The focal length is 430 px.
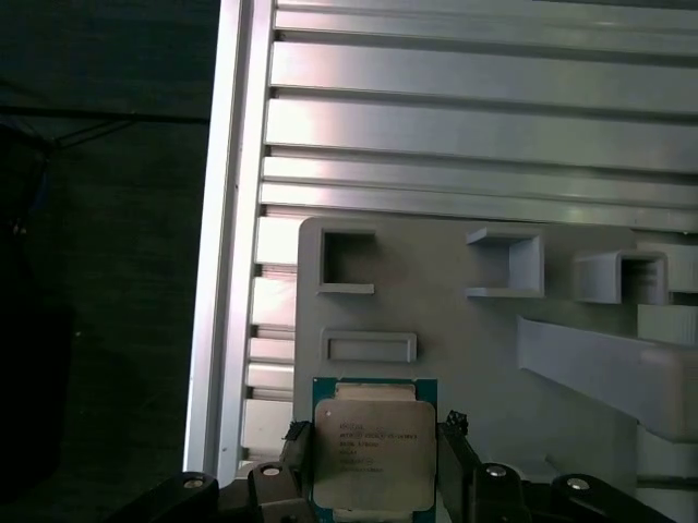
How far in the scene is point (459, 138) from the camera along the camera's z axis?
0.285 meters

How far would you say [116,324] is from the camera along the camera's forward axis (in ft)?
3.683

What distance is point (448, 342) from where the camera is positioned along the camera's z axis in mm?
274

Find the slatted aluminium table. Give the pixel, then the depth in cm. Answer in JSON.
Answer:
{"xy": [458, 121], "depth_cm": 28.6}

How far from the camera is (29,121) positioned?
107.9cm

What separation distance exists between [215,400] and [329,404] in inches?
6.30

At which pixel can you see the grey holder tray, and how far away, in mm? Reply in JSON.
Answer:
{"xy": [480, 349], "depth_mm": 274}

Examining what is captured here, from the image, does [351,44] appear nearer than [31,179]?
Yes

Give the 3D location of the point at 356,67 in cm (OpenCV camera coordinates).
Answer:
(0.6, -13.5, 28.9)

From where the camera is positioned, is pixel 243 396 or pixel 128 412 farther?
pixel 128 412

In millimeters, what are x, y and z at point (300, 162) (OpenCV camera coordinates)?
(-31, -70, 288)

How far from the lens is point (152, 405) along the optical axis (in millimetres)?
1107

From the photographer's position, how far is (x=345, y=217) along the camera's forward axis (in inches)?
11.28

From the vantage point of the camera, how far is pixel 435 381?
0.166 metres

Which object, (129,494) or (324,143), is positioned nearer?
(324,143)

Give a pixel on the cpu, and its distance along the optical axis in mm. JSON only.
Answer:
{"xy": [373, 455], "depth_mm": 151}

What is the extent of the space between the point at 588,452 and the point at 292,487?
0.245 meters

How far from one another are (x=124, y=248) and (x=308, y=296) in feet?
3.369

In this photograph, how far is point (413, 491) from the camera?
0.491 feet

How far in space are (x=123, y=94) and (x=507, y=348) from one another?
49.11 inches
